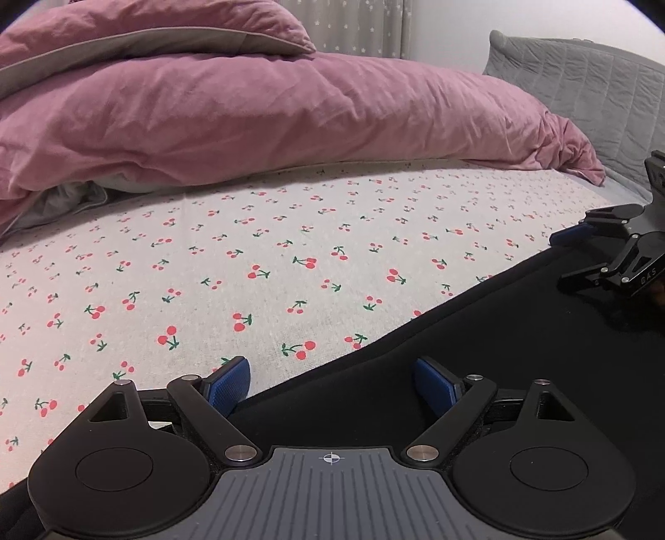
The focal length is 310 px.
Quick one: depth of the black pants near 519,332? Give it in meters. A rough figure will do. 0.16 meters.
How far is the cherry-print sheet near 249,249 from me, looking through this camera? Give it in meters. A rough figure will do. 0.23 meters.
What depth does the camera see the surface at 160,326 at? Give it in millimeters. 160 millimeters.
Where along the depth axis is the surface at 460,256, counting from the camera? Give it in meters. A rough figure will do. 0.24 meters.
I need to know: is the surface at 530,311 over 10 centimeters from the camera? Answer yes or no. Yes.
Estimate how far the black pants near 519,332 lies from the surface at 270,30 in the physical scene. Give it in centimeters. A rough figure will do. 44 centimeters.
